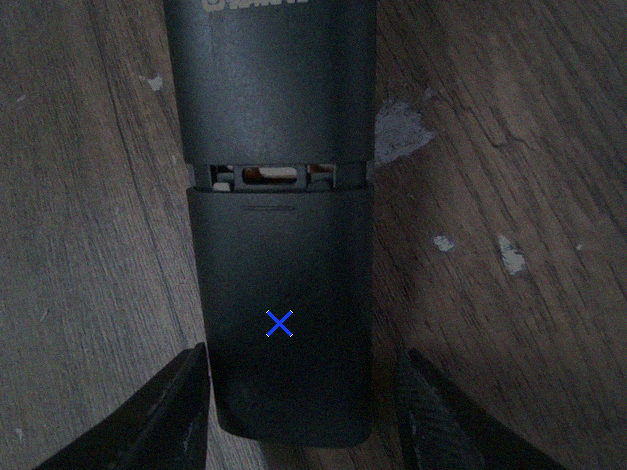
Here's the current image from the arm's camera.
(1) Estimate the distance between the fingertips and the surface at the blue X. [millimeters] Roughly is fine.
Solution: 21 mm
